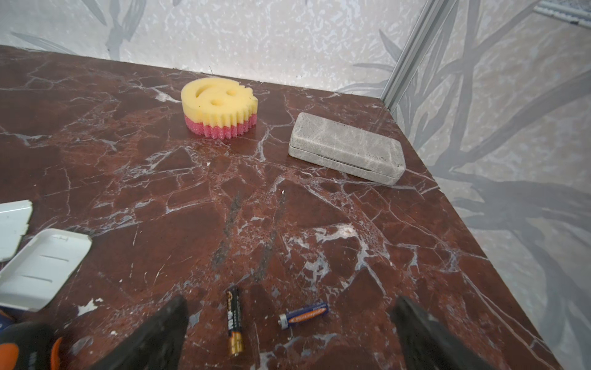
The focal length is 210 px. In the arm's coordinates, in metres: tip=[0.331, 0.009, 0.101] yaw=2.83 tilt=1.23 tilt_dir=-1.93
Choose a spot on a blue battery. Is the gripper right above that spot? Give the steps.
Blue battery: pixel (303, 315)
Where the gripper would land: (269, 344)
Error right in the picture ≈ 0.027 m
Error up in the picture ≈ 0.018 m
Picture right, in the arm's axes = (cos(yaw), sin(yaw)) = (cos(2.83), sin(2.83)) = (-0.952, 0.307)
Picture up, in the arm's axes = (-sin(yaw), cos(yaw)) = (-0.307, -0.952)
Move = error right × picture right + error up × picture up = 0.027 × (-0.952, 0.307) + 0.018 × (-0.307, -0.952) = (-0.031, -0.009) m
Target = tip + move = (0.331, 0.009) + (-0.031, -0.009) = (0.300, 0.000) m
Length of the move = √((-0.031)² + (-0.009)²) = 0.032 m
Lined up (within 0.02 m)? 0.032 ≥ 0.02, so no
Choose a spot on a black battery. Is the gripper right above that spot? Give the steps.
Black battery: pixel (235, 321)
Where the gripper would land: (269, 344)
Error right in the picture ≈ -0.027 m
Error up in the picture ≈ 0.012 m
Picture right, in the arm's axes = (cos(yaw), sin(yaw)) = (cos(2.83), sin(2.83)) = (-0.952, 0.307)
Picture up, in the arm's axes = (-sin(yaw), cos(yaw)) = (-0.307, -0.952)
Move = error right × picture right + error up × picture up = -0.027 × (-0.952, 0.307) + 0.012 × (-0.307, -0.952) = (0.022, -0.020) m
Target = tip + move = (0.331, 0.009) + (0.022, -0.020) = (0.353, -0.011) m
Length of the move = √(0.022² + (-0.020)²) = 0.030 m
Lined up (within 0.02 m)? 0.030 ≥ 0.02, so no
